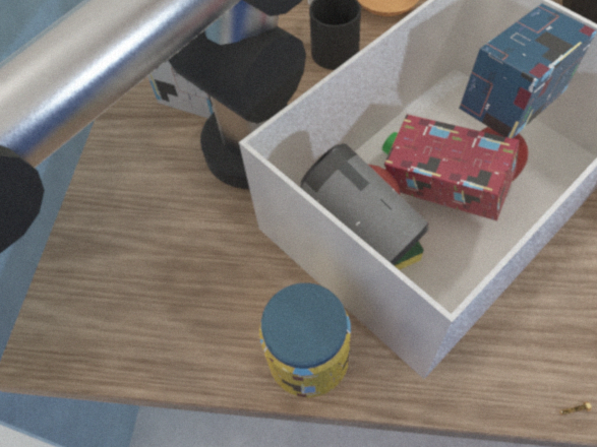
Query: So how far away from us is the box @ (525, 69) in this picture? Use a full sentence.
Result: The depth at the box @ (525, 69) is 21.1 in.
Query: Is the camera closer to the point at (21, 335) than to the mug @ (335, 39)?
Result: yes
Query: What is the true 3D distance from the mug @ (335, 39) to the box @ (525, 69)? Use a full sentence.
Result: The actual distance between the mug @ (335, 39) and the box @ (525, 69) is close to 12.3 in.
Query: What is the direct line distance between the point at (96, 317) and the point at (21, 335)? Use a full sentence.
Result: The vector from the point at (96, 317) to the point at (21, 335) has a length of 3.2 in.
